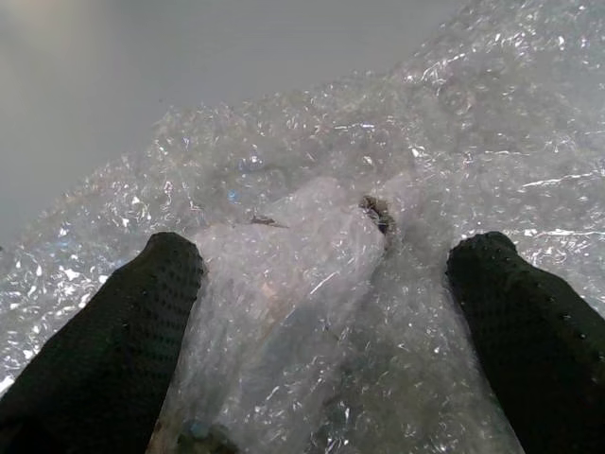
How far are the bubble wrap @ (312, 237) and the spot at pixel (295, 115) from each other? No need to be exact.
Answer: Around 2 in.
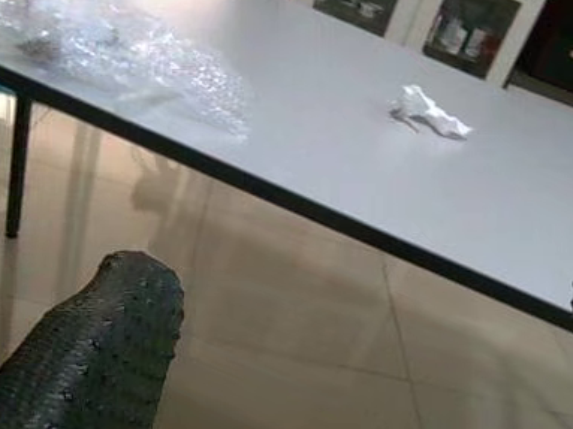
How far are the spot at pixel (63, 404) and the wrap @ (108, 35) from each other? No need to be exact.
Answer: Around 18 in.
